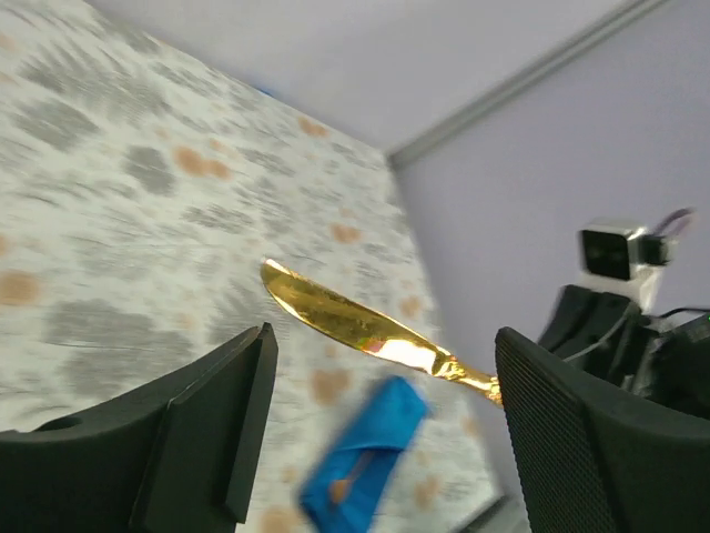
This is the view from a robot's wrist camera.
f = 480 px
> Could you work out the distance between the spot at pixel <705, 271> and the spot at pixel <618, 451>?
1) 581 millimeters
2) 833 millimeters
3) 1194 millimeters
4) 406 millimeters
2
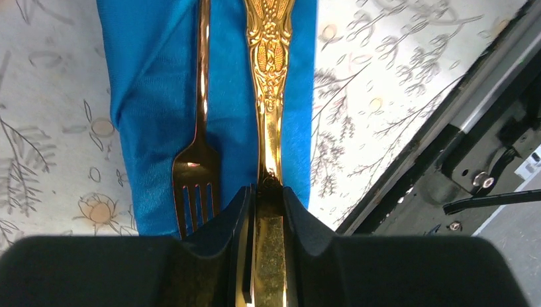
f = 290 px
> Could you work out the distance between the spot at pixel <520, 128> and the spot at pixel <273, 18>?
1) 213 millimeters
2) 429 millimeters
3) 865 millimeters
4) 105 millimeters
1
